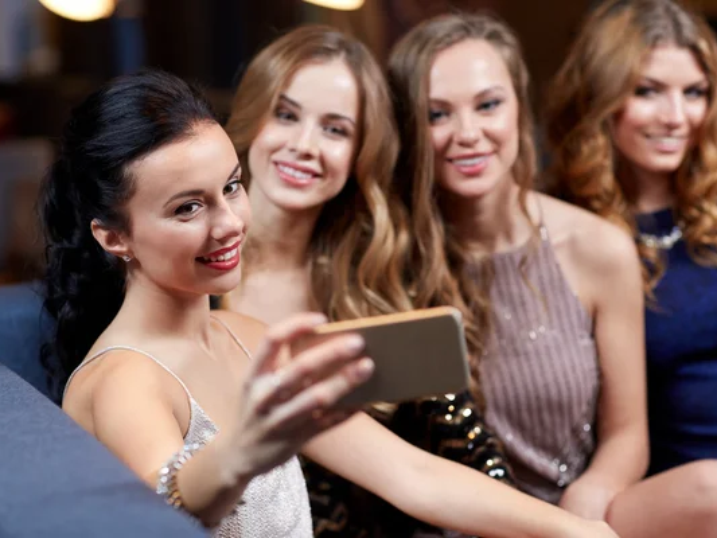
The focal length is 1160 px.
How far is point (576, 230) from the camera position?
2283 mm

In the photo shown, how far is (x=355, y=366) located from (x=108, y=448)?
0.40 m

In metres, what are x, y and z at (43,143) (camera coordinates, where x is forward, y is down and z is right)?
(5.78, -0.62, -1.56)

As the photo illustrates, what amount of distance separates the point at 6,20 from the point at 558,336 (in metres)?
7.26

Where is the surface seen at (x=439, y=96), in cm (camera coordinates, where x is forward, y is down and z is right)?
(216, -32, 15)

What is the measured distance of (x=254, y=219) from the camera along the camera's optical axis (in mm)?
2094

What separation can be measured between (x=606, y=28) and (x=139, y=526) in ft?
5.72

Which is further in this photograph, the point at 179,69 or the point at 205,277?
the point at 179,69

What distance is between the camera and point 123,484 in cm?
119

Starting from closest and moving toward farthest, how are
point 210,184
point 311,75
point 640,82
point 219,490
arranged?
1. point 219,490
2. point 210,184
3. point 311,75
4. point 640,82

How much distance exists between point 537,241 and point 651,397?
18.6 inches

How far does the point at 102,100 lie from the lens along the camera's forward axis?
1553mm

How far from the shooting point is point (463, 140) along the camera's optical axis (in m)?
2.12

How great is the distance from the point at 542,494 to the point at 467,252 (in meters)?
0.49

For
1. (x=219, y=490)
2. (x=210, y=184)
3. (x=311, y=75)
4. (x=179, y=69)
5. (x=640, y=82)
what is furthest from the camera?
(x=179, y=69)

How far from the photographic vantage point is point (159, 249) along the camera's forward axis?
1.50m

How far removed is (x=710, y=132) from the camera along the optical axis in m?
2.49

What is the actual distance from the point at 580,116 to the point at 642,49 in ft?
0.66

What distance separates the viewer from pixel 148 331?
1.57 metres

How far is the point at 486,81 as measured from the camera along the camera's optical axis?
216 cm

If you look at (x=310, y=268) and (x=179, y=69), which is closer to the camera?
(x=310, y=268)

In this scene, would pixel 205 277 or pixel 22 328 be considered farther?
pixel 22 328

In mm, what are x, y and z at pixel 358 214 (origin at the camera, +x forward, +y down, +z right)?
(2162, -102, 0)
